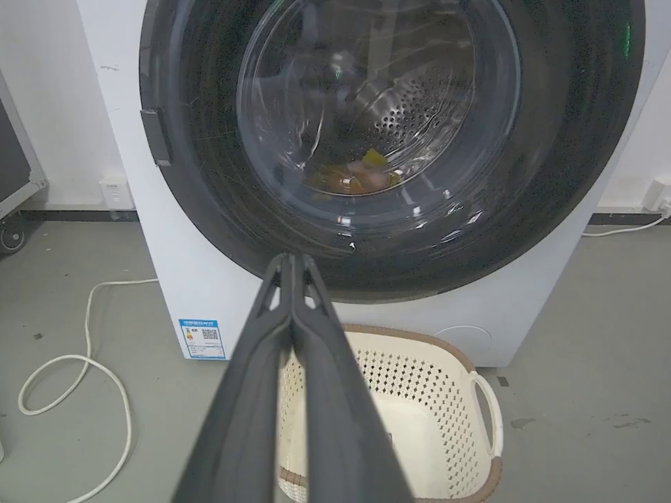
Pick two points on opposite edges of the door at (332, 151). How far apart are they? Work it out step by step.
True size ≈ 48.7 cm
Edges: (152, 151), (612, 151)
Apparent size = 612 - 152 = 460 px
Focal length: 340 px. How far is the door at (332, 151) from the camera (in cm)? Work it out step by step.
Depth = focal length * true size / apparent size = 340 * 48.7 / 460 = 36.0 cm
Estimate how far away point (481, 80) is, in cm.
37.8
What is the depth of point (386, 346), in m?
0.561
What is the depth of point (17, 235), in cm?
103.2
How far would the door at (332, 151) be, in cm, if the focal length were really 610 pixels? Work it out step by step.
Depth = focal length * true size / apparent size = 610 * 48.7 / 460 = 64.6 cm
